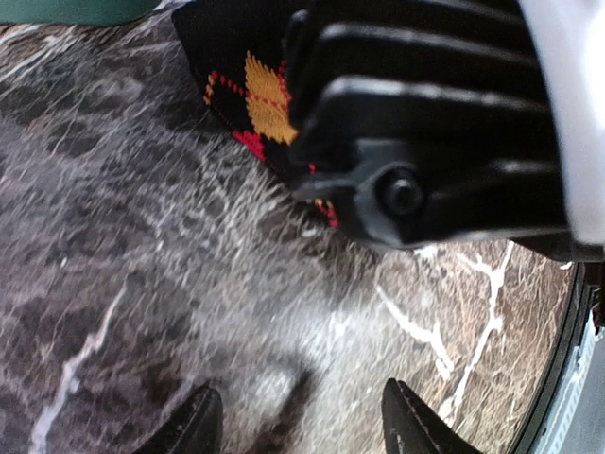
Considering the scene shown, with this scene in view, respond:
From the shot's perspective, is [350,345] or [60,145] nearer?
[60,145]

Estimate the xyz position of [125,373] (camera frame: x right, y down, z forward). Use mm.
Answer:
(-54, 46, 87)

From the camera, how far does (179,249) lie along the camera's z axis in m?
0.102

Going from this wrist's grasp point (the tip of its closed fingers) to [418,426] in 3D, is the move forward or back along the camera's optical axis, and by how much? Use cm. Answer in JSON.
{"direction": "back", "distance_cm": 2.9}

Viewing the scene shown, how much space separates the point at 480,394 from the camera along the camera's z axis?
152mm

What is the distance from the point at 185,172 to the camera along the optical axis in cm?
10.7

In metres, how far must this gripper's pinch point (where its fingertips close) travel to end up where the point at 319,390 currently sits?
0.023

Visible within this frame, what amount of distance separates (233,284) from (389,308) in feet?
0.225

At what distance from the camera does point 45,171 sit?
8.6cm

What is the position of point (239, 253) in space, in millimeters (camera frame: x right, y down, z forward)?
(-19, 8, 111)

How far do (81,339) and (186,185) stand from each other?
2.45 inches

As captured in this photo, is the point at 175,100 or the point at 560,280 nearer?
the point at 175,100

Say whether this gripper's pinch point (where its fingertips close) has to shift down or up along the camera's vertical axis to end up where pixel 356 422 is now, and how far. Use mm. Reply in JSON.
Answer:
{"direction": "down", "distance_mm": 26}

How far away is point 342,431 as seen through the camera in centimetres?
11.3

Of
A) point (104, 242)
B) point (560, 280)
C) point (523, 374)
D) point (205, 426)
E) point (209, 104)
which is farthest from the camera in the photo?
point (560, 280)

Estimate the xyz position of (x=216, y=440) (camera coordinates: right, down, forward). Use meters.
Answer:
(-0.020, 0.054, 0.069)

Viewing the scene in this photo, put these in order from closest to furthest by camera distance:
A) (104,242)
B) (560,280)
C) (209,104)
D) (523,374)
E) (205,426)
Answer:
(205,426), (104,242), (209,104), (523,374), (560,280)

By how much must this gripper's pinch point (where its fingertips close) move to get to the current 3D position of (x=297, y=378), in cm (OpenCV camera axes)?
(-0.1, 0.1, 1.8)

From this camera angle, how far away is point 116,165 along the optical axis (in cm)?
9.7

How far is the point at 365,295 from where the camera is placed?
0.423ft

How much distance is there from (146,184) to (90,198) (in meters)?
0.020

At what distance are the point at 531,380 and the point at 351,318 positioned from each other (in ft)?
0.609

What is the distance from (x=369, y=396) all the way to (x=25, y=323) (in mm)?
132

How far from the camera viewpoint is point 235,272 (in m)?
0.109

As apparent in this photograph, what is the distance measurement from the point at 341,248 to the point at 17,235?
0.392ft

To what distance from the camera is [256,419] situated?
0.331ft
